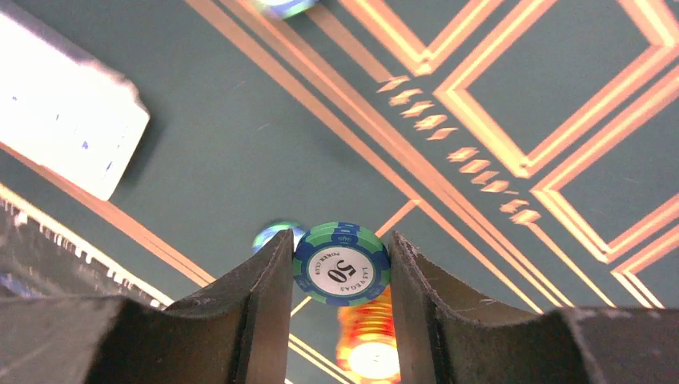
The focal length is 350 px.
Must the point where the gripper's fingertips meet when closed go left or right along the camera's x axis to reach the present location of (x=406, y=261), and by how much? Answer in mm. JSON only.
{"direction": "right", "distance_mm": 21}

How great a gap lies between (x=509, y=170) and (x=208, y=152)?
192 millimetres

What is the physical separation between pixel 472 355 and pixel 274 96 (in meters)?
0.19

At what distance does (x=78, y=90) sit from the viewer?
193mm

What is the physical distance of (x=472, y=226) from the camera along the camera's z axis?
0.23 meters

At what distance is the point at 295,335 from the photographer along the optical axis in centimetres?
27.7

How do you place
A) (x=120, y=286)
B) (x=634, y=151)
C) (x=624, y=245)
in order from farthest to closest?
1. (x=120, y=286)
2. (x=624, y=245)
3. (x=634, y=151)

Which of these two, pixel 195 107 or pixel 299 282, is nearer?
pixel 299 282

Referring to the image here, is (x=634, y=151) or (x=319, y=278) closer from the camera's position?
(x=319, y=278)

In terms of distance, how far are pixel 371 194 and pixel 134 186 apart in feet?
0.53

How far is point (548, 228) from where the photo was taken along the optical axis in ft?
0.76

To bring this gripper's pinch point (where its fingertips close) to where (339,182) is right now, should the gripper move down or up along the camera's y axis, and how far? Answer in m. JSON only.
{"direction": "up", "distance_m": 0.036}

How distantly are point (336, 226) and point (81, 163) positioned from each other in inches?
6.93

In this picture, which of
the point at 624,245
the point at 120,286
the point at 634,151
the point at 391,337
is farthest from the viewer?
the point at 120,286

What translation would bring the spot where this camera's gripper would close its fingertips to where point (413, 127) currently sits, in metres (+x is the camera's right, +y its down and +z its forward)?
(0.043, -0.068, 0.063)

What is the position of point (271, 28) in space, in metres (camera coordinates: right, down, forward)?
(-0.042, -0.095, 0.194)

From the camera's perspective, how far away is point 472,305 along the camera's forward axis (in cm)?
7.3

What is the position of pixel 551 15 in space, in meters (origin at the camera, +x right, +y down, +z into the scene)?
(0.111, -0.098, 0.186)

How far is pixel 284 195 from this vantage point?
0.23m

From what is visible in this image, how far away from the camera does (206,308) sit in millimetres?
70

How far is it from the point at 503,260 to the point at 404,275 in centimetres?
16.7

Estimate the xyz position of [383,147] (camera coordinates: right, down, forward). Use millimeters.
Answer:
(24, -31, 217)

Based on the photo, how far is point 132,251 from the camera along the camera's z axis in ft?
0.83

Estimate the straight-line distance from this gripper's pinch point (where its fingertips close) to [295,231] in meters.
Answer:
0.10

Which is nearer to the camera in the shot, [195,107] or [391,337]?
[391,337]

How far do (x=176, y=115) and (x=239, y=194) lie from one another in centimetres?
6.2

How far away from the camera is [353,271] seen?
0.461ft
